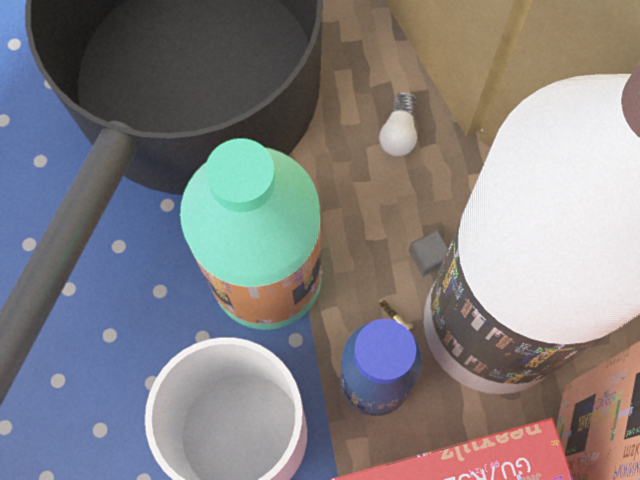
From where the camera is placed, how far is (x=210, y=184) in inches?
15.26

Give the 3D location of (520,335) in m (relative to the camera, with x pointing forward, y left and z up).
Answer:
(0.386, -0.087, -0.042)

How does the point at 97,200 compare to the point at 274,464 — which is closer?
the point at 97,200

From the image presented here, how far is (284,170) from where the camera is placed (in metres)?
0.425

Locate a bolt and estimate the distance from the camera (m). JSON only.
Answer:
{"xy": [395, 315], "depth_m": 0.538}

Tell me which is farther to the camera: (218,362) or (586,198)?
(218,362)

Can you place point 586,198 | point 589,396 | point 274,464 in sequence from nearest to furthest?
point 586,198 < point 589,396 < point 274,464

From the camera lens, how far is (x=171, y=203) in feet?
1.874

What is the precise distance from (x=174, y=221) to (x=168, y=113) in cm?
7.4

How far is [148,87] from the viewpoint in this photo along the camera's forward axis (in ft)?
1.937

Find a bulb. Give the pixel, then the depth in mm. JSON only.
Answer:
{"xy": [400, 126], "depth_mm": 558}

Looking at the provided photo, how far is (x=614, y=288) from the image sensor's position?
0.305m

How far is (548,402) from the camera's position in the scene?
52.8 cm

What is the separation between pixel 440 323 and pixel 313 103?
6.80 inches

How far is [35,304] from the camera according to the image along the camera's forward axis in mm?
434

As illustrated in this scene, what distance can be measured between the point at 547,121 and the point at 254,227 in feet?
0.513

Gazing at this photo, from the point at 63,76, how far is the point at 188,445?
9.51 inches

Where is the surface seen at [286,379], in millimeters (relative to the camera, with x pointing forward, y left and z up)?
(440, 17, -69)

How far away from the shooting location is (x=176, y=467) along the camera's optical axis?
451 millimetres
